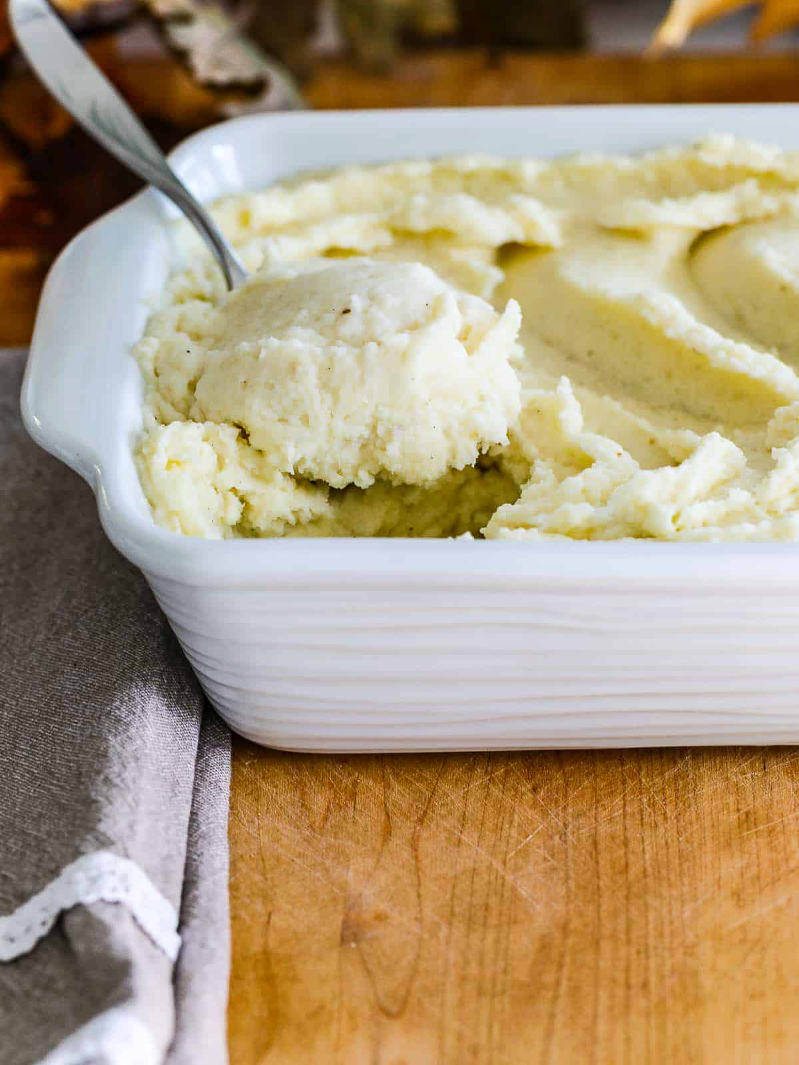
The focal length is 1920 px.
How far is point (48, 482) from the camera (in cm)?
59.8
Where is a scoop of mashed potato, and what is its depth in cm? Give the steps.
Pixel: (361, 370)
Edges: (205, 360), (518, 383)
Apparent size = √((518 - 205)² + (383 - 360)²) = 314 px
Real size ≈ 8.2 cm
Depth = focal length × real size / apparent size = 1920 × 8.2 / 314 = 50.1 cm
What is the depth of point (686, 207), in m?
0.591
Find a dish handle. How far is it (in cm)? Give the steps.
Pixel: (94, 335)
Edges: (62, 459), (138, 195)
Apparent size = √((138 - 62)² + (459 - 195)²) = 275 px
Real size ≈ 7.4 cm
Depth = focal length × real size / apparent size = 1920 × 7.4 / 275 = 51.7 cm
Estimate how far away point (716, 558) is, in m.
0.442
